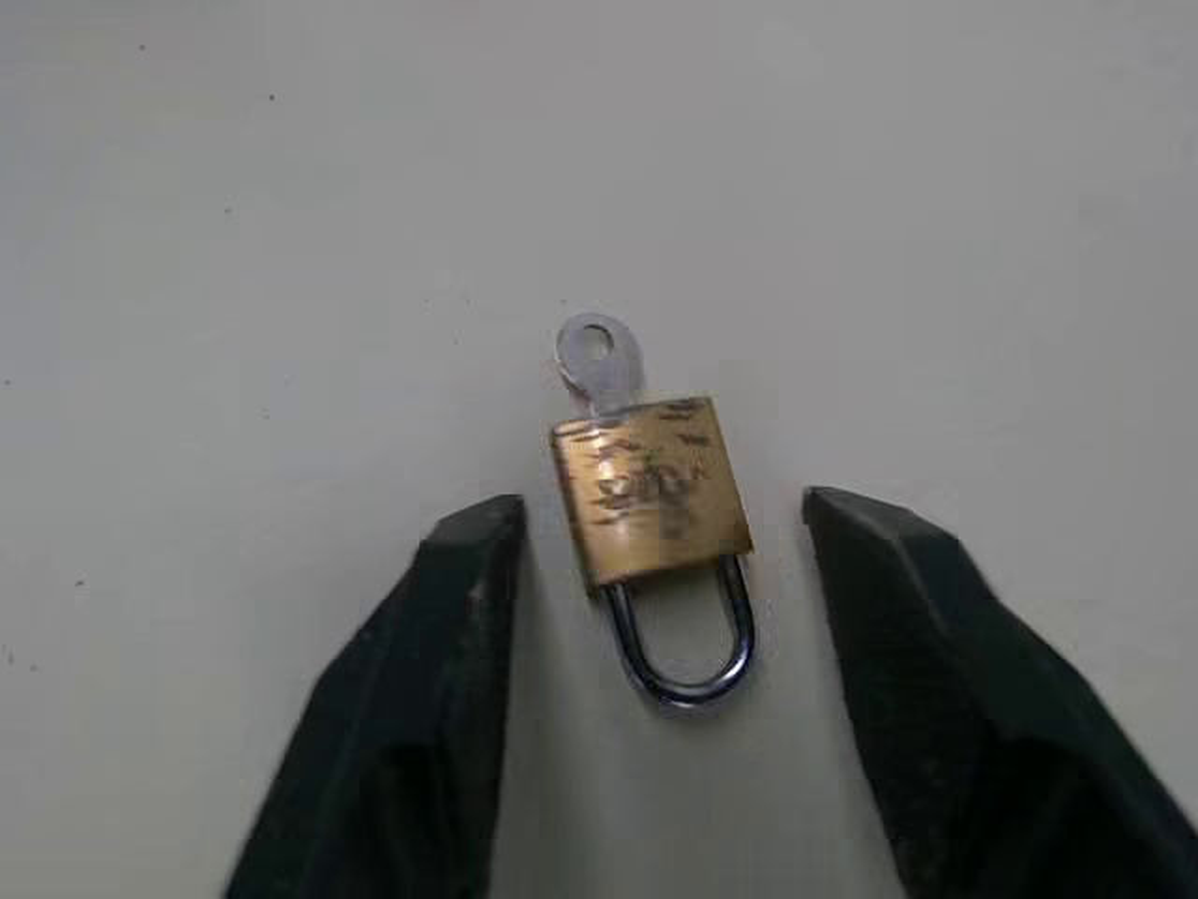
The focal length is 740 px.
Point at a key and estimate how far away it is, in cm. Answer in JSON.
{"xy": [596, 362], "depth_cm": 11.6}
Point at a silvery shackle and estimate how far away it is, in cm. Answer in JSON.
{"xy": [687, 643], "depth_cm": 10.5}
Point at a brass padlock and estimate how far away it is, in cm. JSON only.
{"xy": [650, 491], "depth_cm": 9.9}
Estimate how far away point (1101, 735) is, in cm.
6.2
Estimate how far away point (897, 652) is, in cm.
7.5
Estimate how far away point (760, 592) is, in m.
0.110
